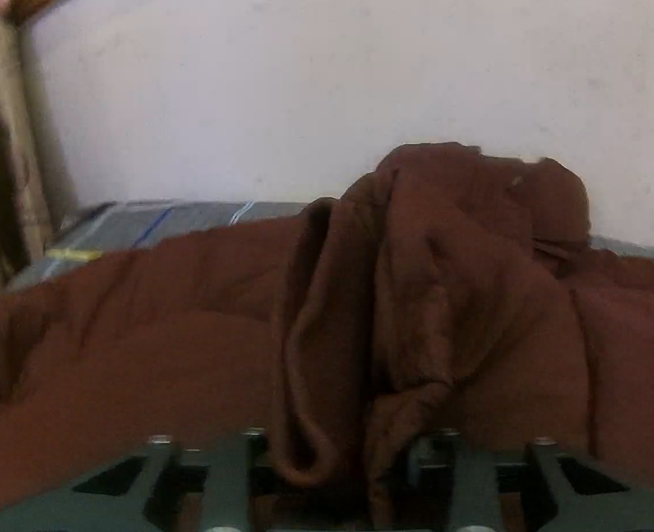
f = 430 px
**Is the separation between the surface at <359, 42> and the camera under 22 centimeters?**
no

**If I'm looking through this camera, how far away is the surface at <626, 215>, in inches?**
It's about 12.4 inches away.

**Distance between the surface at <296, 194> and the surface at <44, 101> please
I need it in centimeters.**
Just about 42.9 centimeters.

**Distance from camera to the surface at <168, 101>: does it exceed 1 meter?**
no

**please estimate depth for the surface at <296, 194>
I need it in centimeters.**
Maybe 44.2 centimeters.

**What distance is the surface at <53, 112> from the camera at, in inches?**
Estimated at 19.9 inches.

